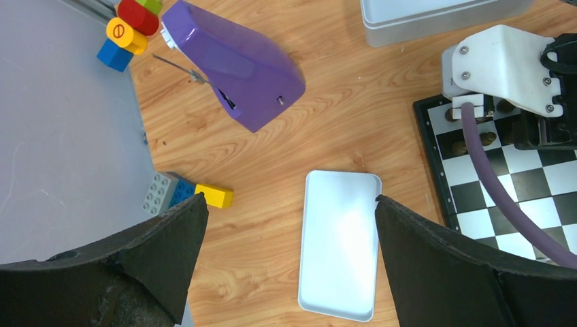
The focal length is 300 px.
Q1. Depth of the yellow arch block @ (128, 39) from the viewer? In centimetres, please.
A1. 48.1

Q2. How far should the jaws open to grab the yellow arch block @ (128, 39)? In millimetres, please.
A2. 37

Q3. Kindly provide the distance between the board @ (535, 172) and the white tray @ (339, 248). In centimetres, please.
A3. 24.0

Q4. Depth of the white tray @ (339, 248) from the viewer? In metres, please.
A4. 0.393

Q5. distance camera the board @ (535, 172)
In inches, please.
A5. 12.6

